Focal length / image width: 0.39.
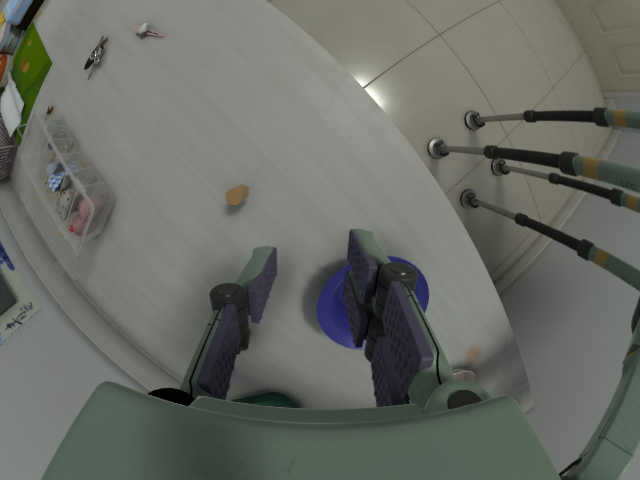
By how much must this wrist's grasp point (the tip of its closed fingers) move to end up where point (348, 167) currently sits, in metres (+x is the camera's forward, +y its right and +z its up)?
(0.148, 0.038, 0.103)

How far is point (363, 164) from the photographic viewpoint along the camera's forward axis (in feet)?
0.906

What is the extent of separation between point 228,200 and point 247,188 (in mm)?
31

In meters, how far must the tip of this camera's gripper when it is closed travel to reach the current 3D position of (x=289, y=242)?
0.182

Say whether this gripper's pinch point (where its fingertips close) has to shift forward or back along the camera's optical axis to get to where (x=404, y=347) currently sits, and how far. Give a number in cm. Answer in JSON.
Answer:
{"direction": "back", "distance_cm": 6.8}

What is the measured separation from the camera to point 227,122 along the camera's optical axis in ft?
0.831

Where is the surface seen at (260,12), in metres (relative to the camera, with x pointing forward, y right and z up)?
(0.204, -0.071, 0.273)

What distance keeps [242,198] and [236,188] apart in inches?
0.46

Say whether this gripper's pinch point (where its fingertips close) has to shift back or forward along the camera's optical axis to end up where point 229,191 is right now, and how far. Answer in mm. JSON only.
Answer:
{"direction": "forward", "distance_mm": 98}

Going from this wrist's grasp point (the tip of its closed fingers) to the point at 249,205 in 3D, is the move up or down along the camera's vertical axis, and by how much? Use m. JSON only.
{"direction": "up", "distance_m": 0.061}

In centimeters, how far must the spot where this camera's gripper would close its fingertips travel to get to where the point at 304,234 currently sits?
17.8

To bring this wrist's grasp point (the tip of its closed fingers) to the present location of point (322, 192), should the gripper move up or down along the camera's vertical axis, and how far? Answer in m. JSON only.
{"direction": "up", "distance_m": 0.075}

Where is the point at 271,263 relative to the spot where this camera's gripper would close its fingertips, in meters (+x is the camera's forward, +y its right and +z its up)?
(0.001, -0.021, 0.007)

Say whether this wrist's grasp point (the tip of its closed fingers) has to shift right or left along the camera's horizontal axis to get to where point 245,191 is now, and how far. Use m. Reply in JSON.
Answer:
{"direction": "left", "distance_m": 0.072}

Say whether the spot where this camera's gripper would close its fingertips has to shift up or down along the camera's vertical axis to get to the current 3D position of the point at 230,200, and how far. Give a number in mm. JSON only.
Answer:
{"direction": "up", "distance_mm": 58}

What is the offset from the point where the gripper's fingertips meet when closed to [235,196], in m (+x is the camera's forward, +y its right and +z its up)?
(0.100, -0.077, 0.062)

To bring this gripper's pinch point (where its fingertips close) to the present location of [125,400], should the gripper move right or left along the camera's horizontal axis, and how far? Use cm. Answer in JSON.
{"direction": "left", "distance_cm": 2.9}

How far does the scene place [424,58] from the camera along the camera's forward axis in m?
0.825

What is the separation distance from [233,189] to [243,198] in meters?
0.015

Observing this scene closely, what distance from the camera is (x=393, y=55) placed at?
0.825 m
